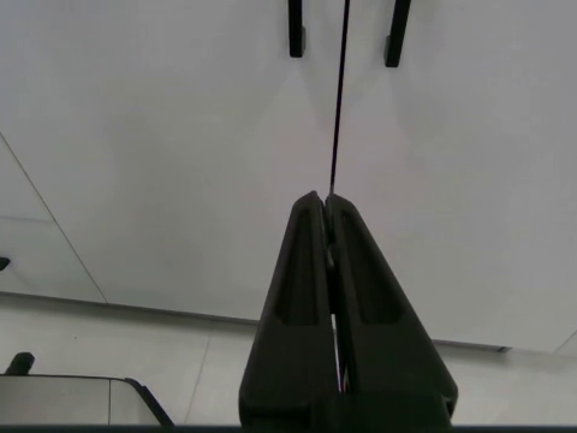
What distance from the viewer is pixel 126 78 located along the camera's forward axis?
37.6 cm

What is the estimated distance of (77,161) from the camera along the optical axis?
18.66 inches

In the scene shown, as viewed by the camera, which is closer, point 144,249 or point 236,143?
point 236,143

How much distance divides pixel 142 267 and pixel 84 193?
6.73 inches

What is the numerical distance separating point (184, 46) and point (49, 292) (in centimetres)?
63.3

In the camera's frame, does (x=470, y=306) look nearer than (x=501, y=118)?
No

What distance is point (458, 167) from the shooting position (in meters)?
0.40

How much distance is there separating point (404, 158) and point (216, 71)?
20.4cm

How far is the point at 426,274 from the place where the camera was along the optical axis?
0.55 m

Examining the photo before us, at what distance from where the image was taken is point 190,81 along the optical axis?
1.208 ft

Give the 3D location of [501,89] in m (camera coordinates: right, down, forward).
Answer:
(0.185, -0.110, 0.333)

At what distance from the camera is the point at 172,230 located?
55.1cm

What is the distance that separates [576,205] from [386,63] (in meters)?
0.29

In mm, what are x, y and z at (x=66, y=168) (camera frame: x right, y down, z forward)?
(-273, -58, 486)

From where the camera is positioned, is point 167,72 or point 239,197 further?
point 239,197

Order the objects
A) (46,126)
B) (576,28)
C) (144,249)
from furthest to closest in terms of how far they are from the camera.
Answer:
(144,249) → (46,126) → (576,28)

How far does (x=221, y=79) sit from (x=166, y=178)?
0.16 m

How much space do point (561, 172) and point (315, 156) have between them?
25.3 centimetres

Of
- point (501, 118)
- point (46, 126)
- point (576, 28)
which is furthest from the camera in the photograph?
point (46, 126)

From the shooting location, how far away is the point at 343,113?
372 mm

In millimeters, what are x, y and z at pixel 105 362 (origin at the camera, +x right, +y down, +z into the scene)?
(-338, 270, 725)

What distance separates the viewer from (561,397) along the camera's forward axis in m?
0.67

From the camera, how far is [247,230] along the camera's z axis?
52.9cm
